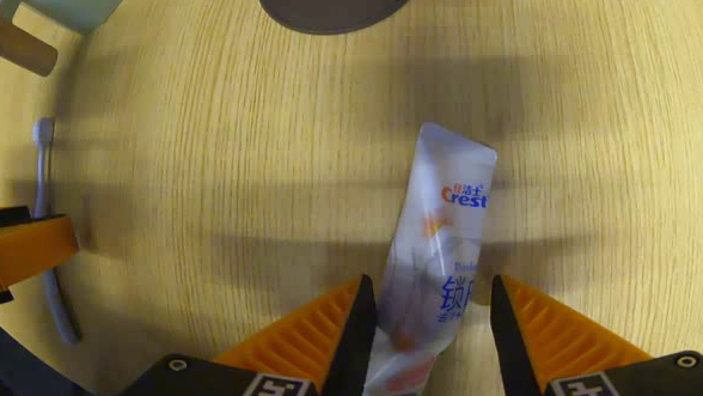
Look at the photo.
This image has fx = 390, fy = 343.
If I'm looking through this camera, how far away is the surface at (557, 279)?
(1) 13.8 cm
(2) 7.5 cm
1
what depth is the surface at (306, 140) at
(1) 15.8 cm
(2) 8.3 cm
1
which is nearer, the surface at (517, 281) or the surface at (151, 294)
(1) the surface at (517, 281)
(2) the surface at (151, 294)
1
Range to the surface at (688, 238)?
(1) 12.3 cm
(2) 6.4 cm
(3) 23.8 cm
1
Estimate how far from the lens the surface at (294, 153) is.
(1) 26.7 cm
(2) 75.3 cm
(3) 44.8 cm
(4) 15.9 cm
4
Please estimate how far the surface at (502, 203) lies from the surface at (294, 153).
(1) 16.3 cm
(2) 8.8 cm
2
Depth reading at the surface at (502, 203)?
(1) 4.3 cm
(2) 6.4 cm
(3) 14.2 cm
(4) 9.6 cm
3
Between the surface at (557, 279) and the surface at (517, 281), how far is it (cm)?
2.2 cm.
